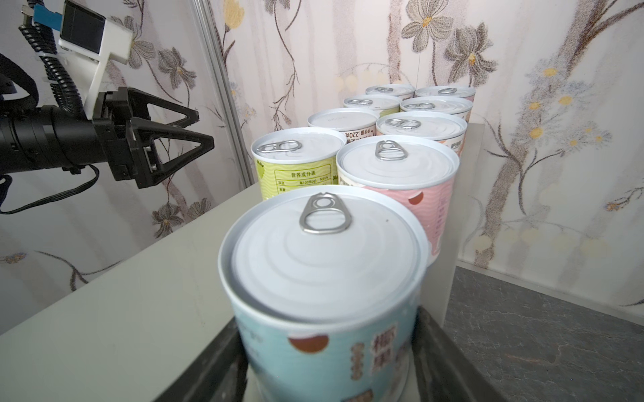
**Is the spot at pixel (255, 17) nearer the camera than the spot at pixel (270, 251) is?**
No.

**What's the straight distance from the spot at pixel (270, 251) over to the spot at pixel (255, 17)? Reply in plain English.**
They're about 719 millimeters apart.

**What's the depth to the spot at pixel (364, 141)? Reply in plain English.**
Somewhere near 172 millimeters.

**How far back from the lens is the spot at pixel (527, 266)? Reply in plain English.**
547 millimeters.

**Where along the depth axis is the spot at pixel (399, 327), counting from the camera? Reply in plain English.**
The camera is 66 millimeters from the spot at pixel (399, 327).

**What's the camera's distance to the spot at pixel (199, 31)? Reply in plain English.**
That's 661 millimeters.

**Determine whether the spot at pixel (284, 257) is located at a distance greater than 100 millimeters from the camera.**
No.

